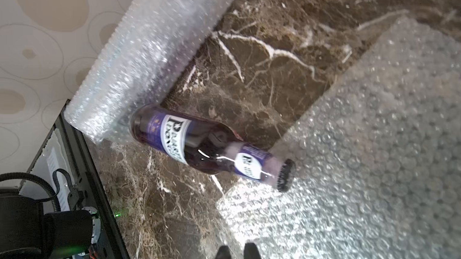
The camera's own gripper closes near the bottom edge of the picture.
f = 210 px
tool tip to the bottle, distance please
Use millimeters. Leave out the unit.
112
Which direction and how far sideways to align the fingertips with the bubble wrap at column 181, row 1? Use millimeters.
left by 68
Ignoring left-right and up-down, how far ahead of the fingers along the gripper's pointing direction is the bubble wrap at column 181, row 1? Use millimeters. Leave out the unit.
225
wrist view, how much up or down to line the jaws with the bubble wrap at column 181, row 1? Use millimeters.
up by 115
